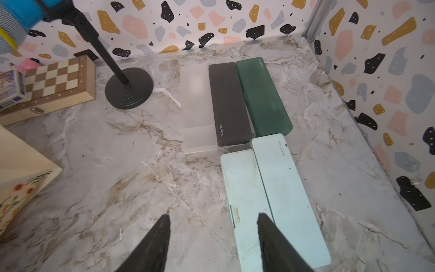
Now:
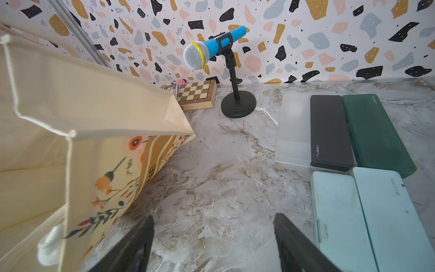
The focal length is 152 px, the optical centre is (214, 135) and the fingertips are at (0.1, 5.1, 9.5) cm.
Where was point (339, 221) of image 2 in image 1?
[246, 200]
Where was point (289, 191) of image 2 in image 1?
[204, 182]
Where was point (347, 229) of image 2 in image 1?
[253, 204]
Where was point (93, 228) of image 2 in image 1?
out of view
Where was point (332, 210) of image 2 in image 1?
[240, 190]
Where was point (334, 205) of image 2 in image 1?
[241, 184]
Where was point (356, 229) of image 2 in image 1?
[259, 201]
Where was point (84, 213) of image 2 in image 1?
out of view
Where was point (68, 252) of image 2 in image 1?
out of view
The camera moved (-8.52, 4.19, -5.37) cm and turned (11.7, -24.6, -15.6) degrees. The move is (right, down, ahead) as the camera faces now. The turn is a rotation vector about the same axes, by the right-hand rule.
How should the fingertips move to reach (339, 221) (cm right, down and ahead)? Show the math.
In image 1: (246, 200)
Lens distortion: small
With the camera's turn undone = (246, 200) rotated by (-11.7, 24.6, 15.6) degrees = (304, 279)
Disparity in y = 279 - 221 = 58 px
Pixels from centre = 279 - 135 = 144 px
Depth = (focal length * move down - pixels from centre * move ahead) / disparity = (152 * 4.19 - 144 * (-5.37)) / 58 = (636.88 - (-773.28)) / 58 = 1410.16 / 58 = 24.3 cm
Right of the camera: about 20.0 cm
Down from the camera: about 12.9 cm
From the fingertips = (right, down, depth) - fingertips = (20.0, 12.9, 24.3) - (0.1, 5.1, 9.5) = (19.9, 7.8, 14.8) cm
Would closing now pinch that exact spot? no
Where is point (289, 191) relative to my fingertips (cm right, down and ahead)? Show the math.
In image 1: (204, 182)
Lens distortion: small
With the camera's turn undone = (204, 182) rotated by (-11.7, 24.6, 15.6) degrees = (254, 227)
Disparity in y = 227 - 191 = 36 px
Pixels from centre = 227 - 135 = 92 px
Depth = (focal length * move down - pixels from centre * move ahead) / disparity = (152 * 4.19 - 92 * (-5.37)) / 36 = (636.88 - (-494.04)) / 36 = 1130.92 / 36 = 31.4 cm
Right of the camera: about 15.6 cm
Down from the camera: about 10.8 cm
From the fingertips = (right, down, depth) - fingertips = (15.6, 10.8, 31.4) - (0.1, 5.1, 9.5) = (15.5, 5.7, 21.9) cm
Would closing now pinch that exact spot? no
